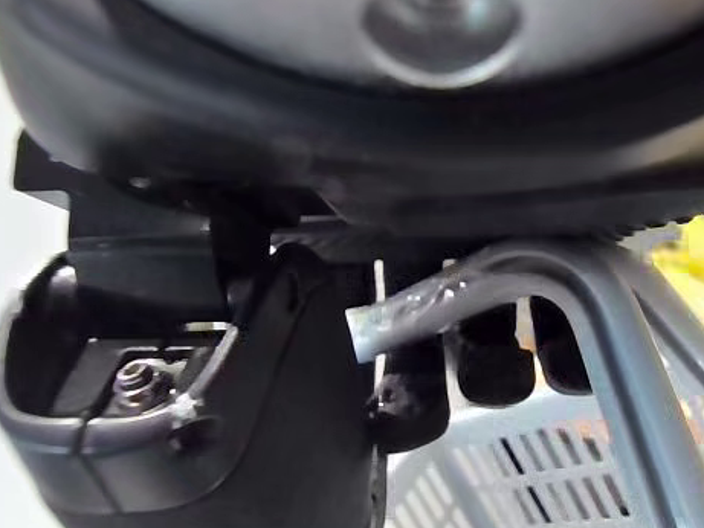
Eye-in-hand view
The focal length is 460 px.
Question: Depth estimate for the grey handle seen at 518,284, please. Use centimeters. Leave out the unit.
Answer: 7.2

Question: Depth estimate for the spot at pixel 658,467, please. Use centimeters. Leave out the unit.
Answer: 5.8

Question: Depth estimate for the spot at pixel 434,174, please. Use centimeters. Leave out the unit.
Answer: 5.5

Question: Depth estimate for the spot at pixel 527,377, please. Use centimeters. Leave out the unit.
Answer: 11.2

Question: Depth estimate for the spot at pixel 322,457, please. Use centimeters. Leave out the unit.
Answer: 6.8

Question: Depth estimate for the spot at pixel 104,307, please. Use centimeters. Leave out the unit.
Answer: 6.1

